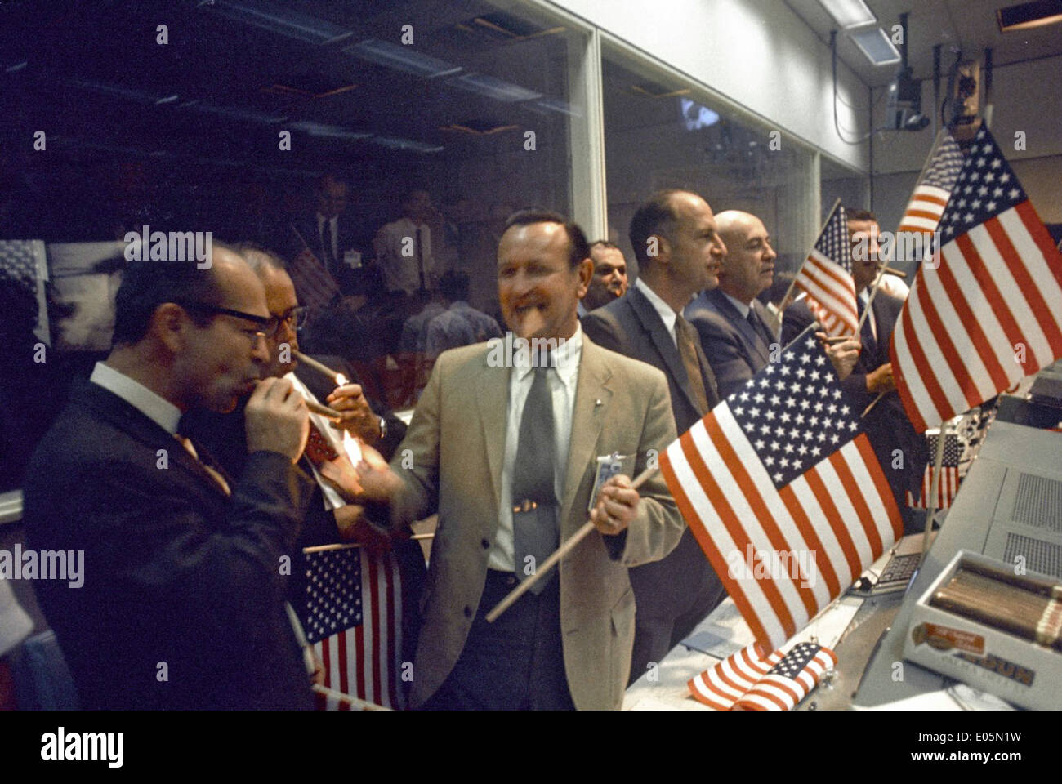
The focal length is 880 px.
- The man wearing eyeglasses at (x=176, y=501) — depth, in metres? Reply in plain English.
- The depth is 1.26 meters.
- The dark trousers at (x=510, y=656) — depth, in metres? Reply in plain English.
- The depth is 1.70 meters.
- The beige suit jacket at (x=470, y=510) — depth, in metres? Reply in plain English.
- The depth is 1.67 meters.
